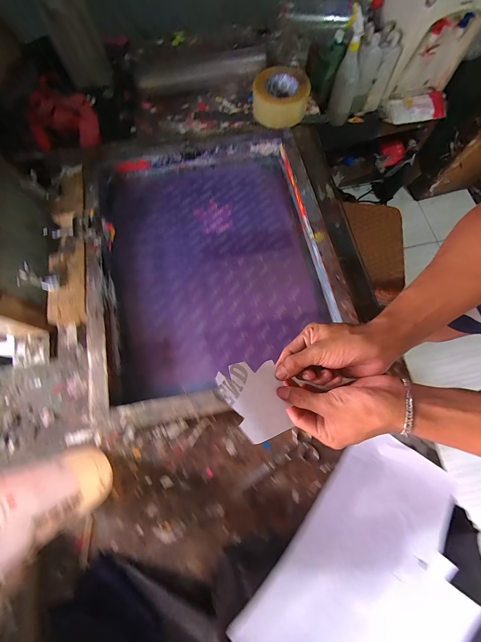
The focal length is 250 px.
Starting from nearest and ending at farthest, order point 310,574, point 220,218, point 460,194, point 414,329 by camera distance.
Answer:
point 414,329, point 310,574, point 220,218, point 460,194

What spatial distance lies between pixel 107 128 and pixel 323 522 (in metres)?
0.82

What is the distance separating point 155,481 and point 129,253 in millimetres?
403

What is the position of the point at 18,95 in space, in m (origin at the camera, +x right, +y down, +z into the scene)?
(-0.460, -0.467, 0.523)

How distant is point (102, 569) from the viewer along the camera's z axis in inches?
14.18

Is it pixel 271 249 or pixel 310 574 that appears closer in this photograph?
pixel 310 574

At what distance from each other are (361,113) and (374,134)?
0.11m

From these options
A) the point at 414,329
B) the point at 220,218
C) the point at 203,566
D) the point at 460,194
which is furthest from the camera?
the point at 460,194

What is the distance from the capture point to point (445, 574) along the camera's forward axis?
0.30 m

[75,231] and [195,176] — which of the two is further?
[195,176]

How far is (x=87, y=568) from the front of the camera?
35.9 centimetres

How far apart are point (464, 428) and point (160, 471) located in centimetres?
39.4

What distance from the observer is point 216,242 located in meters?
0.51

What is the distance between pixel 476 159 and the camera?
106.3 centimetres

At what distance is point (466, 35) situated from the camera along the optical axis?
84.8 centimetres

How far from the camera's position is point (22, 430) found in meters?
0.41

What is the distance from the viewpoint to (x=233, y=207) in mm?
538

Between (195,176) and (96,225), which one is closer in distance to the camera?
(96,225)

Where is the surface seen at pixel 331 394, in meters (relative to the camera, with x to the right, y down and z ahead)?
(0.095, 0.077, 0.263)

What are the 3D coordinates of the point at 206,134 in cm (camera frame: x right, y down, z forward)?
(-7.7, -41.6, 56.3)

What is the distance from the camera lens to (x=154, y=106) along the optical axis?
57.9 cm

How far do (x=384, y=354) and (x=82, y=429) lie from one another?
17.98 inches

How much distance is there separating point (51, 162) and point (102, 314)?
0.37m
